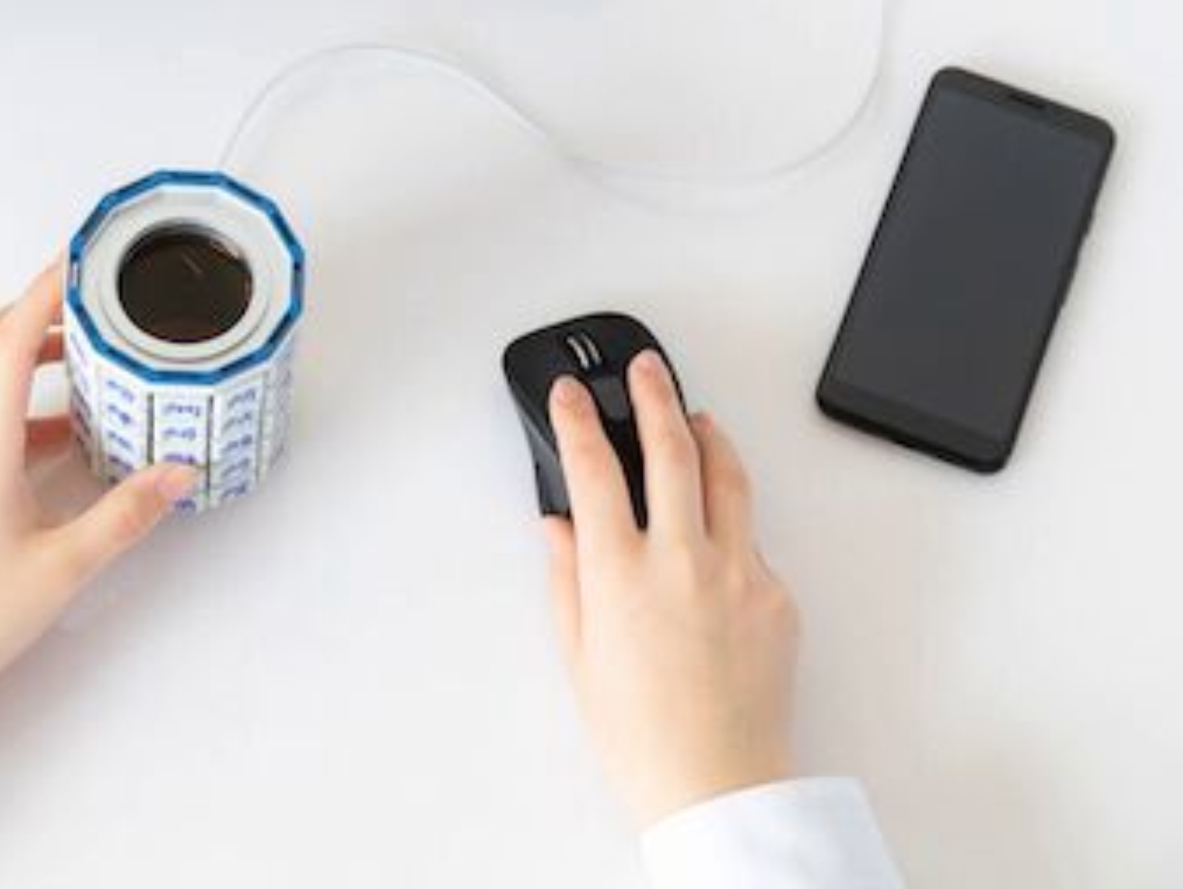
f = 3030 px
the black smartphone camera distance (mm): 1113
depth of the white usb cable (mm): 1145
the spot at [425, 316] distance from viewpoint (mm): 1117
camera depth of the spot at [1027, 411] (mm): 1094
